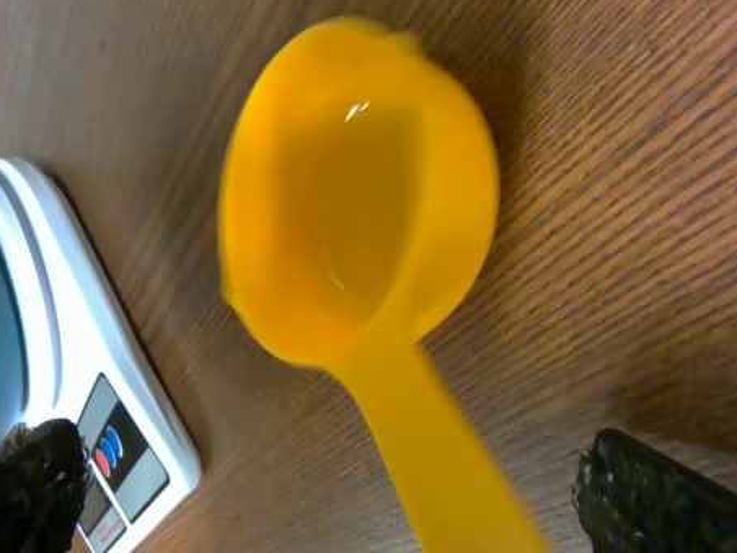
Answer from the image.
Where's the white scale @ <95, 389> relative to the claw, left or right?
Left.

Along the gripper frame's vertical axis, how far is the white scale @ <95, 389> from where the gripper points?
3.2 in down.

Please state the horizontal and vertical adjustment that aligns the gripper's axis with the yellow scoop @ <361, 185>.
0.2 in to the right / 1.4 in up.

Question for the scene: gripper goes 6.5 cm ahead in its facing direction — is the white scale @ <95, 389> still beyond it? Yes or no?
Yes.

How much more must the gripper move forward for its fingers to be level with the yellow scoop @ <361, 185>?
About 1.8 in.

